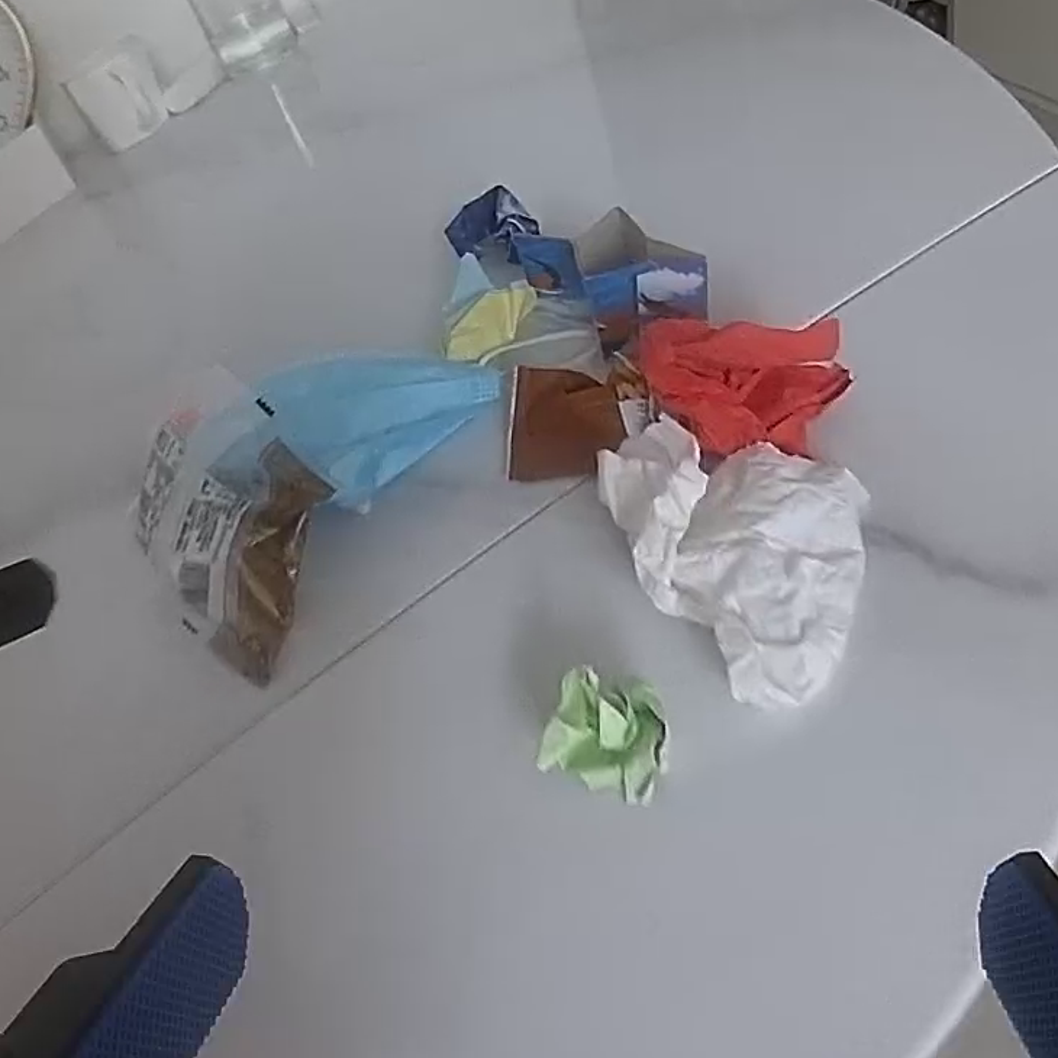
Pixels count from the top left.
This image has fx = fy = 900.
For a robot that picked up the blue face mask, which way would it carry it to reach the green paper ball, left or right in the frame?
right
On the screen, to get to the green paper ball, which vertical direction does the blue face mask need to take?
down
Does the width of the green paper ball fall short of 8.4 cm?
Yes.
